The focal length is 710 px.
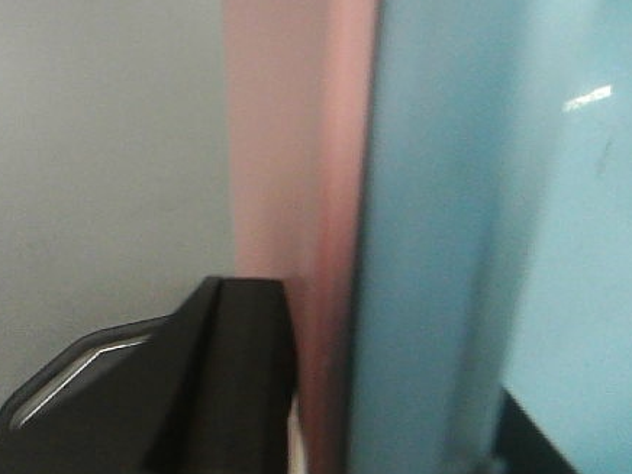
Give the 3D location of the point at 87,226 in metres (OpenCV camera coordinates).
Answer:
(-0.325, -0.015, 1.025)

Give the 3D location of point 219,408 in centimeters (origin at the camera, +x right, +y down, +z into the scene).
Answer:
(-1.1, 2.0, 8.8)

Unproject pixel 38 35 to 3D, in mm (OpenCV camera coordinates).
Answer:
(-356, -258, 906)

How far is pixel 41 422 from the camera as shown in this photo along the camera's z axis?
0.075 meters

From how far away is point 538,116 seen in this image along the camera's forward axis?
5.8 cm

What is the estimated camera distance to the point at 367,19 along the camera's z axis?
0.248 feet

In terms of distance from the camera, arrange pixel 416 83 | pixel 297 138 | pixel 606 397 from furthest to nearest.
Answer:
pixel 606 397 > pixel 297 138 > pixel 416 83

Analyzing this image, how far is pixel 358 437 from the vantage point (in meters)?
0.095

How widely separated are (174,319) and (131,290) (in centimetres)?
103.1

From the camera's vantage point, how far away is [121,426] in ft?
0.241

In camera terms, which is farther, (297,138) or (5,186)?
(5,186)

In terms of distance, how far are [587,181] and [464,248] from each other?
0.124m

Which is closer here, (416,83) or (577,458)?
(416,83)

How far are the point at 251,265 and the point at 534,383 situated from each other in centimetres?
9.2

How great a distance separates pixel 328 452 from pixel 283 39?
0.192 feet

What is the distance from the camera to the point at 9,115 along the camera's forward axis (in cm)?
91.4

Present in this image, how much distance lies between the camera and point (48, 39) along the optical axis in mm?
912

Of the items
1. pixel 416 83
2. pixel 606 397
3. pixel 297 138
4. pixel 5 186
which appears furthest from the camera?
pixel 5 186

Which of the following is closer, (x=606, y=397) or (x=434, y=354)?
(x=434, y=354)

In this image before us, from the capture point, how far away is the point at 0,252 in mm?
1007

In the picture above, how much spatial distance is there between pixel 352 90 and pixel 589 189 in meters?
0.116

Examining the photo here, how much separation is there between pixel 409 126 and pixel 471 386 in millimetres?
26

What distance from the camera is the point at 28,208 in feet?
3.292
